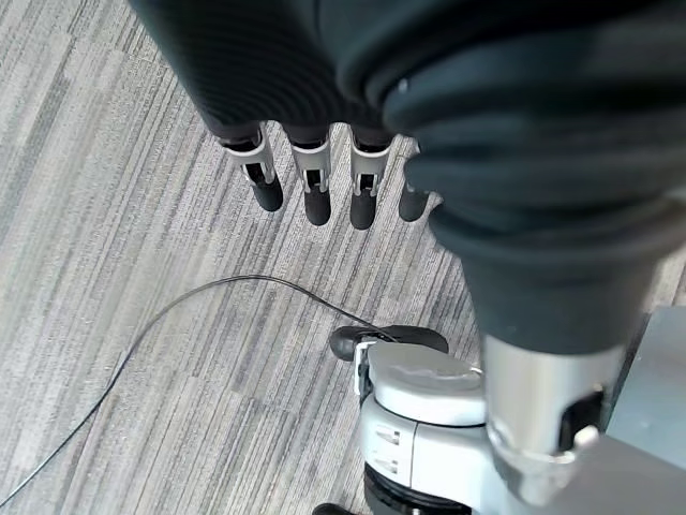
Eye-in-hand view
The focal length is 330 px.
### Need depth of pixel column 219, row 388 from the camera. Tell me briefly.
Approximately 0.499 metres.

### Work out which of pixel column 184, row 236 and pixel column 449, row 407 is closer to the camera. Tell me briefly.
Closer: pixel column 449, row 407

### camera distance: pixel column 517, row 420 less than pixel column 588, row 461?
Yes.

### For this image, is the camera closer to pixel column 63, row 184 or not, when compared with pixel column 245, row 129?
No.

